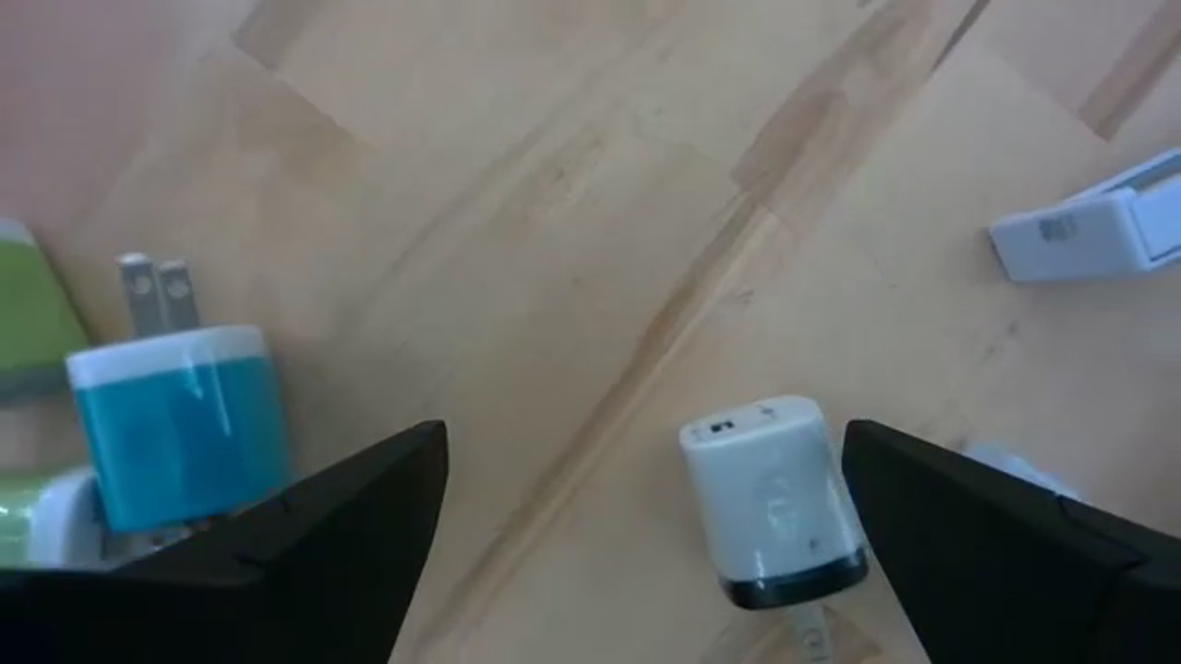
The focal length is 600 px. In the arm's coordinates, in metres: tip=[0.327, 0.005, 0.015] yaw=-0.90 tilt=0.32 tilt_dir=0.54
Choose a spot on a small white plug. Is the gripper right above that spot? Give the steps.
Small white plug: pixel (772, 502)
Where the gripper would land: (634, 415)
Error right in the image ≈ 0.023 m
Error up in the image ≈ -0.012 m
Image right, in the arm's axes = (cos(yaw), sin(yaw)) = (cos(-0.90), sin(-0.90)) = (0.622, -0.783)
Image up, in the arm's axes = (-sin(yaw), cos(yaw)) = (0.783, 0.622)
Move = error right * image right + error up * image up = 0.023 * (0.622, -0.783) + (-0.012) * (0.783, 0.622) = (0.005, -0.025) m
Goal = tip + move = (0.327, 0.005) + (0.005, -0.025) = (0.332, -0.020) m
Distance to move = sqrt(0.005^2 + (-0.025)^2) = 0.025 m
Lined up (within 0.02 m)? 0.025 >= 0.02, so no
